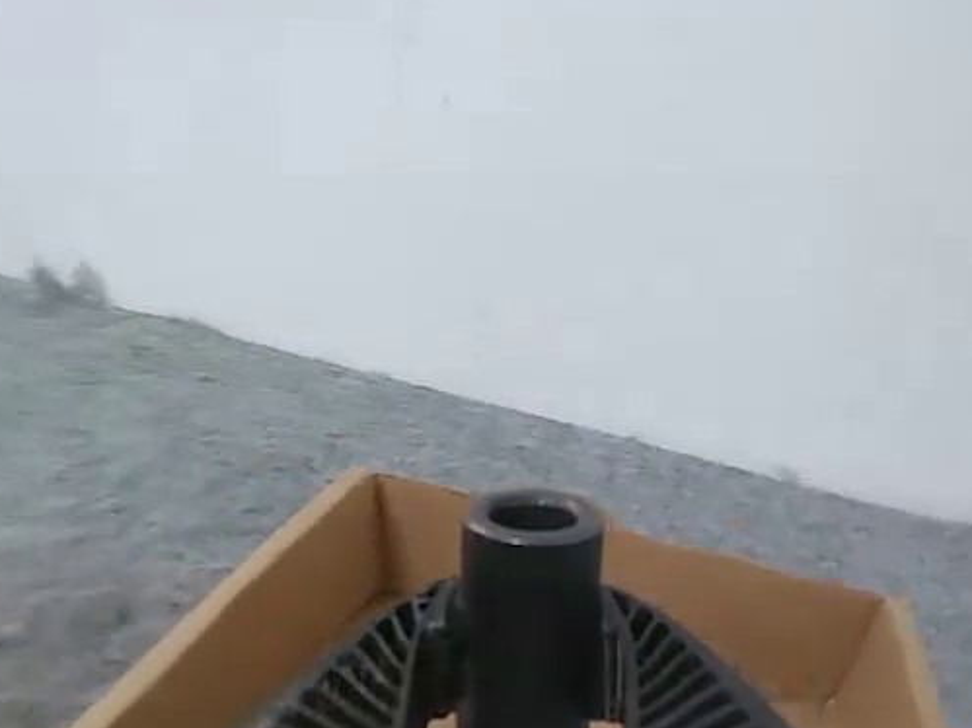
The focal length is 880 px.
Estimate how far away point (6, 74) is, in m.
0.429
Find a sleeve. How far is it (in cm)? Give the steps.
Position in the image: (528, 579)
Edge pixels: (465, 637), (603, 634)
Size in pixels = √((603 − 465)² + (637 − 634)²) = 138 px
Physical size ≈ 1.9 cm
Distance = focal length × physical size ÷ size in pixels = 880 × 1.9 ÷ 138 = 12.1 cm
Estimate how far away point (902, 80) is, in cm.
32.2
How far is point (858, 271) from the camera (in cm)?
36.3
